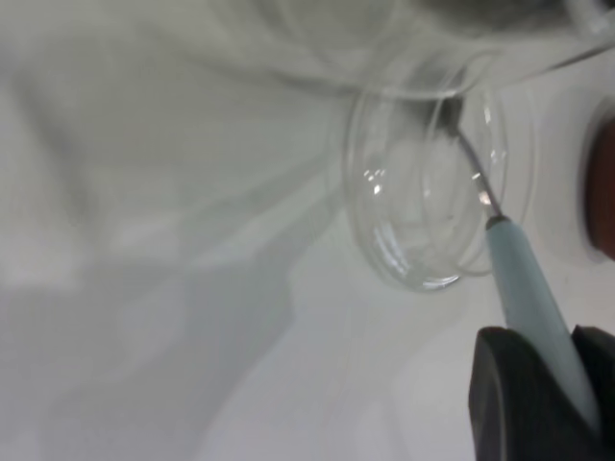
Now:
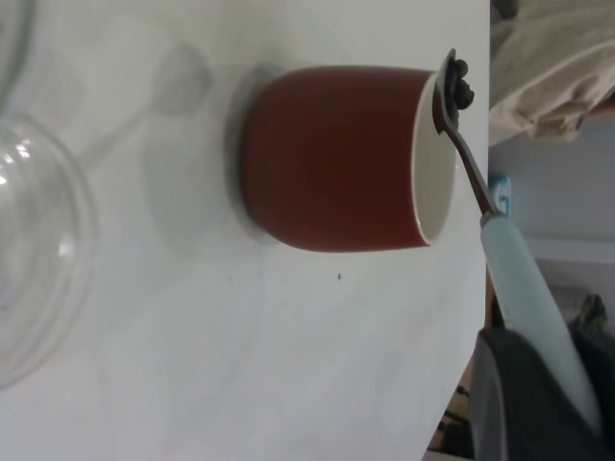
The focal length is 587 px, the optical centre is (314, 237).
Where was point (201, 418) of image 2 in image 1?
hidden
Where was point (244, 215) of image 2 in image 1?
[582, 222]
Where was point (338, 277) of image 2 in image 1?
out of view
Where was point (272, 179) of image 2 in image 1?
out of view
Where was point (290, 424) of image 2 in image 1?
hidden
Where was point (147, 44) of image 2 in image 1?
[552, 54]
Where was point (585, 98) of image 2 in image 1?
out of view
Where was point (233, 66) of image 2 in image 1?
[595, 89]
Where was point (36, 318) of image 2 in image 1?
[461, 242]
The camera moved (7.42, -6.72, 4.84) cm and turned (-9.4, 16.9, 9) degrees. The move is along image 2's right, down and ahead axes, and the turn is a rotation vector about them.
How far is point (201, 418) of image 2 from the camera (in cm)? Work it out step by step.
In image 1: hidden, so can't triangulate
Depth: about 27.3 cm
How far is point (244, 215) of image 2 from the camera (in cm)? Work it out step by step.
In image 1: (582, 222)
Lens distortion: small
With the camera's turn undone = (582, 222) rotated by (9.4, -16.9, -9) degrees = (384, 103)
Shift in x = 384 - 244 = 140 px
Pixels from centre = 384 - 314 = 70 px
Depth = (focal length * move right - pixels from centre * move ahead) / shift = (587 * 7.42 - 70 * 4.84) / 140 = (4355.54 - 338.8) / 140 = 4016.74 / 140 = 28.7 cm
